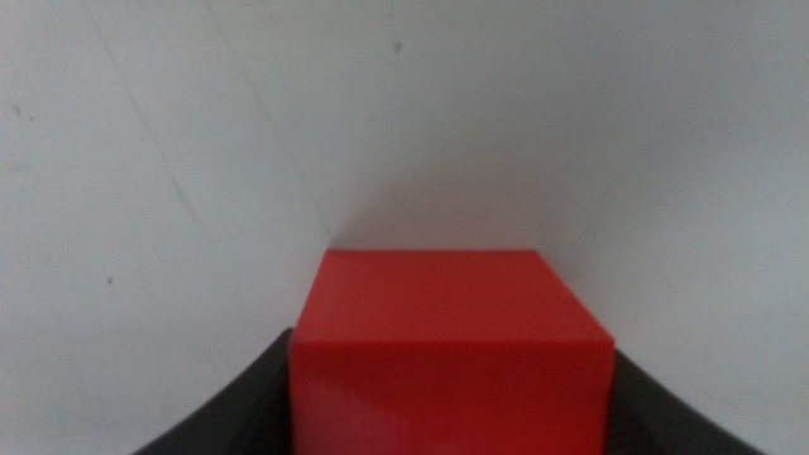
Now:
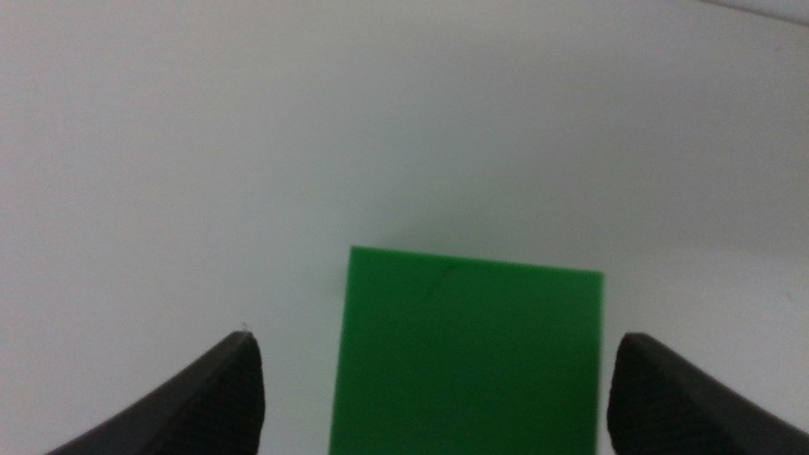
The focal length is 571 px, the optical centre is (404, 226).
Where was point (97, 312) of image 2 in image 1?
out of view
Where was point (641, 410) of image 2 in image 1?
on the gripper
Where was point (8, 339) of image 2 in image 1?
out of view
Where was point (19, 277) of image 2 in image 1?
out of view
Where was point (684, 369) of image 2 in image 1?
on the gripper
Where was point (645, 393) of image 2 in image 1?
on the gripper
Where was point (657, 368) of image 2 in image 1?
on the gripper
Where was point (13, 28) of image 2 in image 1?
out of view
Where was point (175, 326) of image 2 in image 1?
out of view
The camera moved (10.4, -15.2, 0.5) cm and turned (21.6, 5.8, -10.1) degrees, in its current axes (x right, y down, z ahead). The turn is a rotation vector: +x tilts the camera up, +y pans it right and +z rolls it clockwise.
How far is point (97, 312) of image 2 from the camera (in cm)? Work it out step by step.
Same point in image 1: out of view, so can't triangulate
Depth ≈ 14.4 cm
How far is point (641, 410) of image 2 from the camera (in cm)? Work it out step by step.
Same point in image 1: it moves with the camera, so can't triangulate
Depth ≈ 10.5 cm
